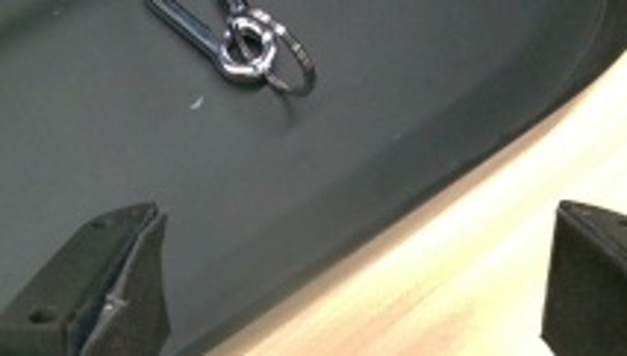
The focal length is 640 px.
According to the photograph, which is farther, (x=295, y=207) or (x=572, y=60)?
(x=572, y=60)

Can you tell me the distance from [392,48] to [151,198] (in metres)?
0.087

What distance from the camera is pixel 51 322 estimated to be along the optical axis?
69mm

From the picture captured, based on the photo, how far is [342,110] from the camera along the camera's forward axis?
19.3 cm

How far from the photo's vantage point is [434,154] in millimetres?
196

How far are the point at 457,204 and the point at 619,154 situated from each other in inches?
2.31

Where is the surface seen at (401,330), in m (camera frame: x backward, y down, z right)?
(-0.183, 0.044, 0.025)

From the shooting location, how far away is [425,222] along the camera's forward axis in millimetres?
191

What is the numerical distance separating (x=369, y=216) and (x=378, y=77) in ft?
0.141

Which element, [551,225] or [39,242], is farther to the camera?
[551,225]

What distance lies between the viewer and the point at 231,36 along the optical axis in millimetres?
191

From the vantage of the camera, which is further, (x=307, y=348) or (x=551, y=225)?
(x=551, y=225)

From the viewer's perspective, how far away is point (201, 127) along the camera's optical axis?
7.27 inches

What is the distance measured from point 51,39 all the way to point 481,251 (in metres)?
0.140

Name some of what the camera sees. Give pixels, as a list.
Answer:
- split ring (287, 60)

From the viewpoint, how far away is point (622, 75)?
0.704 feet

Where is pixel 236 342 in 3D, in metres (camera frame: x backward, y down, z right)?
(-0.174, 0.046, -0.021)

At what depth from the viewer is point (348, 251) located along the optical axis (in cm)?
18.5
